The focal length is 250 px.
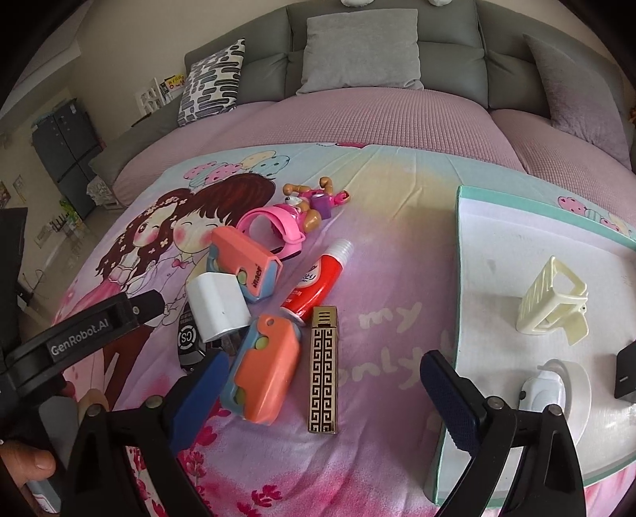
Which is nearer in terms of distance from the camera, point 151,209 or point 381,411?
point 381,411

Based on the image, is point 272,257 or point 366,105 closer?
point 272,257

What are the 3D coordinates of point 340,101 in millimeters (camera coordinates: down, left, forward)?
(-437, -45, 479)

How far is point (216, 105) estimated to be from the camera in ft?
2.477

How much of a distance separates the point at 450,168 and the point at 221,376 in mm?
304

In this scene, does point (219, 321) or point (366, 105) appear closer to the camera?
point (219, 321)

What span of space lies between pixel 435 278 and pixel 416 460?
4.98 inches

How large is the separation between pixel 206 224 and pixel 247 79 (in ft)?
3.183

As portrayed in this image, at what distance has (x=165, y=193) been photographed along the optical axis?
34.8cm

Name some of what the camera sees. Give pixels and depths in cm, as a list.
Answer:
- white tray [497, 279]: 15.2 cm

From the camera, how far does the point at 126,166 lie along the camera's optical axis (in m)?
0.796

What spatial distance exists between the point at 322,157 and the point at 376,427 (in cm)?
31.1

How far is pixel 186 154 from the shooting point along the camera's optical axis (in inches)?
23.10

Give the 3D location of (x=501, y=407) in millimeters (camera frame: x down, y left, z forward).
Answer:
(43, -62, 59)

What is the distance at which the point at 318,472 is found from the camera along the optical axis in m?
0.110

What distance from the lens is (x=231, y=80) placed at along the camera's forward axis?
72.0cm

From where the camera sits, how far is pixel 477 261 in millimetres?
165

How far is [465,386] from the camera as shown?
0.075m
